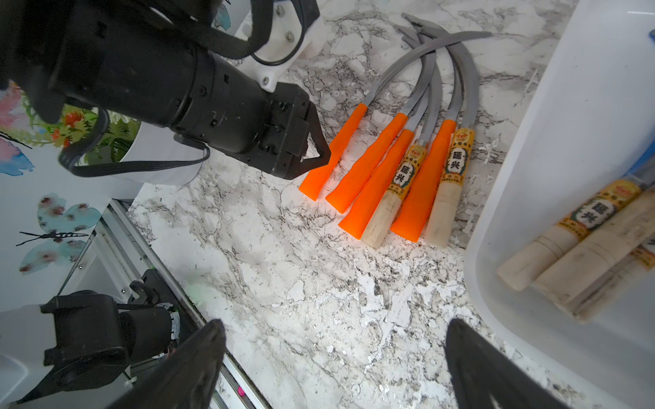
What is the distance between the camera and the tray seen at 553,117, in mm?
246 millimeters
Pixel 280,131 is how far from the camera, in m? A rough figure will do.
0.16 meters
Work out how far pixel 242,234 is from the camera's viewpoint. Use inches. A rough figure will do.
14 inches
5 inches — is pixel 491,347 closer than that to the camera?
yes
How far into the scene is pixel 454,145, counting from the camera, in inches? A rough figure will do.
10 inches
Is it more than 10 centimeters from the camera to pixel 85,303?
yes
